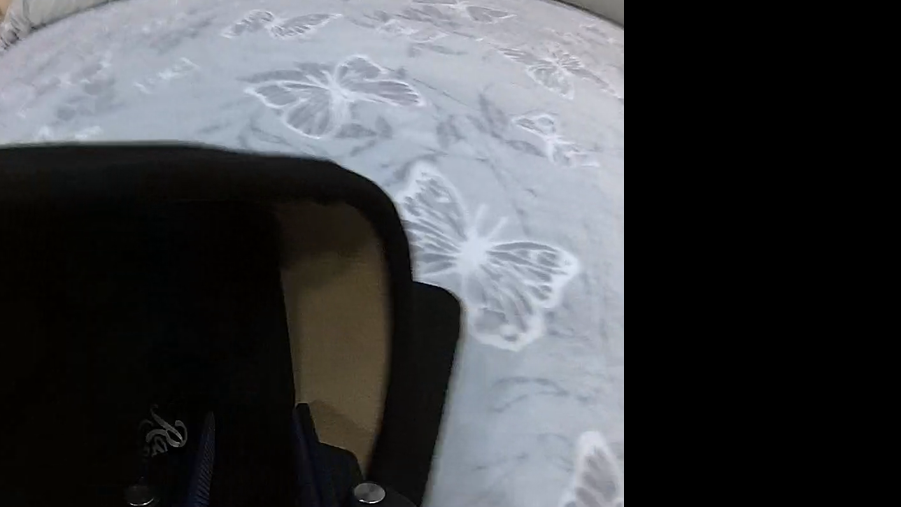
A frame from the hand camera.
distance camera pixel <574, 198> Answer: 21.9 cm
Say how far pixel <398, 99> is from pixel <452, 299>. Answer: 18.1 cm
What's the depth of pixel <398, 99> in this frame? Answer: 29.1 cm
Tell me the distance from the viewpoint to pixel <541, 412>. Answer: 14.4 cm
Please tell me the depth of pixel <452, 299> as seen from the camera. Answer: 17.8 cm
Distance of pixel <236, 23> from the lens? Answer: 44.6 cm
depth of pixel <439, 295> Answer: 17.7 cm
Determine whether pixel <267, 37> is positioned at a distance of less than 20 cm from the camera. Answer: no
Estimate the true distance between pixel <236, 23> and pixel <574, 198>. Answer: 43.0 cm
